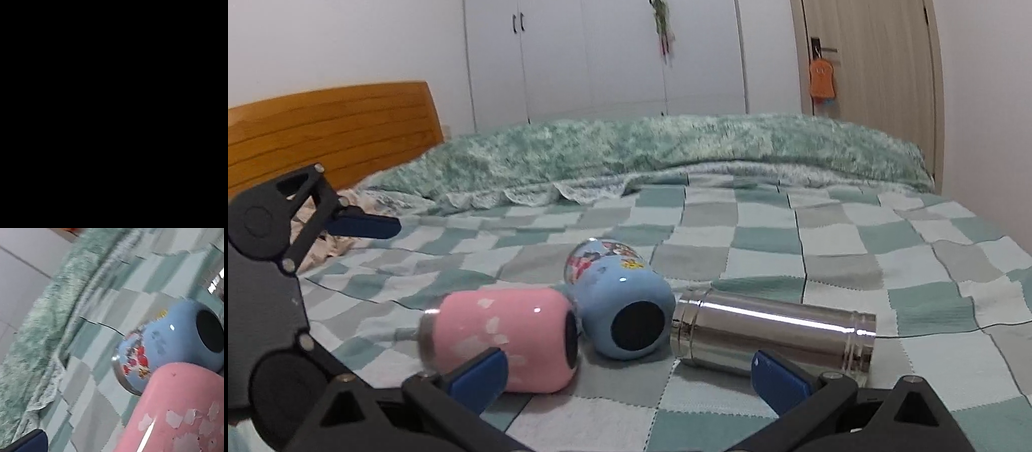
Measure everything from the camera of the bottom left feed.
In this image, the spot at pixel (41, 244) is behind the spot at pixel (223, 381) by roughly 177.5 cm.
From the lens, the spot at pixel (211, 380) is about 20.3 cm away.
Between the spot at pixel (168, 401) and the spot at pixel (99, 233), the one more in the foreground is the spot at pixel (168, 401).
